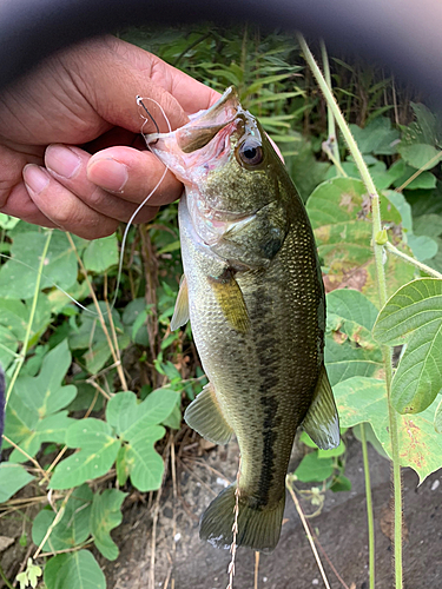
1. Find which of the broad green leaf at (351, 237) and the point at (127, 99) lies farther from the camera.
the broad green leaf at (351, 237)
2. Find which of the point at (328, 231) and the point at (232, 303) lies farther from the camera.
the point at (328, 231)
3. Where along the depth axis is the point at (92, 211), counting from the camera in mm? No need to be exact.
333 mm
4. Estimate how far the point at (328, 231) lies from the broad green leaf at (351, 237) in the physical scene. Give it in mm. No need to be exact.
17 mm
